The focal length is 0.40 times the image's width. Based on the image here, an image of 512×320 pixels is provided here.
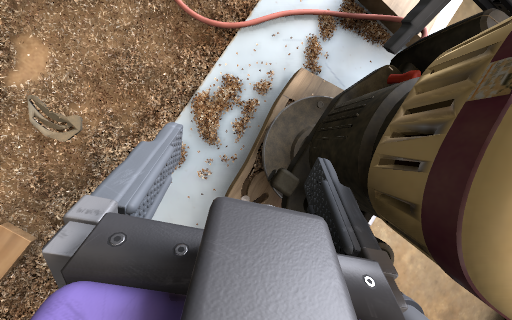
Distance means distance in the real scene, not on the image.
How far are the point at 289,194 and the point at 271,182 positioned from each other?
1.9 centimetres

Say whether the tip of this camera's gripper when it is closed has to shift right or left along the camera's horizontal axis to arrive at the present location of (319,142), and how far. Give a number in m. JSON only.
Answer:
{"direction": "right", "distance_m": 0.067}

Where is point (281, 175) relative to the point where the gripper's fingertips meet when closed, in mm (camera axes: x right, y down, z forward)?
(28, 15, 31)

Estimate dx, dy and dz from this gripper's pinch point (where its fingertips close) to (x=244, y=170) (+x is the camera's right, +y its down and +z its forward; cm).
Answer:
(-1.1, 1.7, 15.0)

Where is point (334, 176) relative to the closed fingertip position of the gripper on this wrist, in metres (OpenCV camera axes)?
(0.056, 0.012, -0.019)

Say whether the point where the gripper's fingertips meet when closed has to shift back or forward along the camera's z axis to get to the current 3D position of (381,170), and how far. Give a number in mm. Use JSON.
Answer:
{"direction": "back", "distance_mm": 37}

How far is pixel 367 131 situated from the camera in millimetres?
152

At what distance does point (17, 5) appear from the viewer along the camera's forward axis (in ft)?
0.914

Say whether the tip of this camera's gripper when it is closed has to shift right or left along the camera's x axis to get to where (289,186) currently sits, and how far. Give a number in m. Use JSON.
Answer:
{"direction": "right", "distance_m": 0.035}

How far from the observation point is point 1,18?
275 millimetres

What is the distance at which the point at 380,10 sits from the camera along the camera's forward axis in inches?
13.62

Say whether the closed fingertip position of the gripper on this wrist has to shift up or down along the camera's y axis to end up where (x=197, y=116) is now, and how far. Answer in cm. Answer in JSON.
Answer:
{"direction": "up", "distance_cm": 6.1}

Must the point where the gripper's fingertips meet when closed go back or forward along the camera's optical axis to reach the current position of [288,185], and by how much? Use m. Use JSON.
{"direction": "forward", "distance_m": 0.033}

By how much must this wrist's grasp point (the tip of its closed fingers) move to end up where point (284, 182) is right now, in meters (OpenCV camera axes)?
(0.030, 0.021, 0.032)

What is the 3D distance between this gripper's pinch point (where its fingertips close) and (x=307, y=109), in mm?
186

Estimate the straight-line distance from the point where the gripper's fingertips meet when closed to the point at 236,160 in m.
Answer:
0.177

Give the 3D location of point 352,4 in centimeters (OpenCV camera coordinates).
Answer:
(15.2, -24.5, 34.4)

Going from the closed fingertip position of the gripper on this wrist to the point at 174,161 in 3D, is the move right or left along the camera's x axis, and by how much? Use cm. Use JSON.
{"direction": "left", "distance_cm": 4.7}

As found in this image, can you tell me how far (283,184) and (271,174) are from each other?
0.053 m
